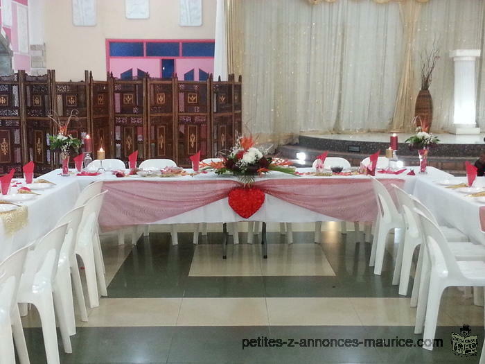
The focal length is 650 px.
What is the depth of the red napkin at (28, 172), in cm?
529.7
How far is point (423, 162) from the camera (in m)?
6.004
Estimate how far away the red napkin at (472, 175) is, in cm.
524.2
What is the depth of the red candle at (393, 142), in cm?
609.4
